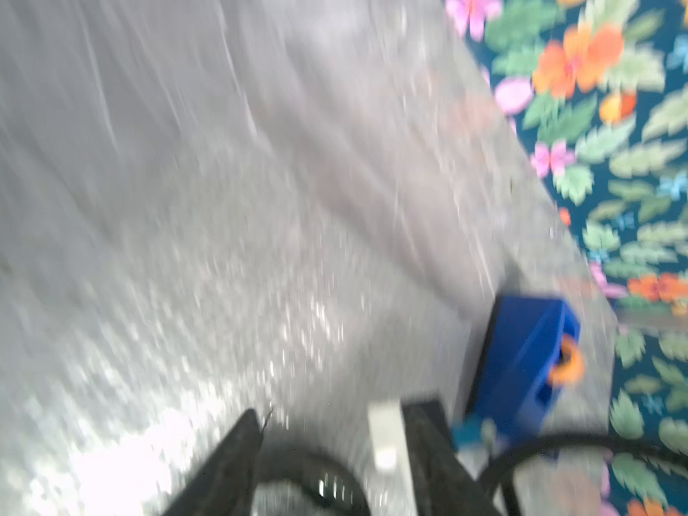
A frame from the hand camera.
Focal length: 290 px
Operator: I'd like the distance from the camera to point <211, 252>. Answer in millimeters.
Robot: The z-distance from the camera to point <211, 252> is 167 millimeters.
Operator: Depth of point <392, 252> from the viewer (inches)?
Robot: The range from the camera to point <392, 252> is 9.8 inches.
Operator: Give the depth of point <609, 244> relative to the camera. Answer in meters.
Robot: From the viewpoint of this photo, point <609, 244> is 0.527 meters away.
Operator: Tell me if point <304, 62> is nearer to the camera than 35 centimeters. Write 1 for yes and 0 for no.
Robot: 1
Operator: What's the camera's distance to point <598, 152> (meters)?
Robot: The distance from the camera to point <598, 152> is 0.414 meters.
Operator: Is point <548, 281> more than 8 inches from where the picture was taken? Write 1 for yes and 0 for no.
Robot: 1
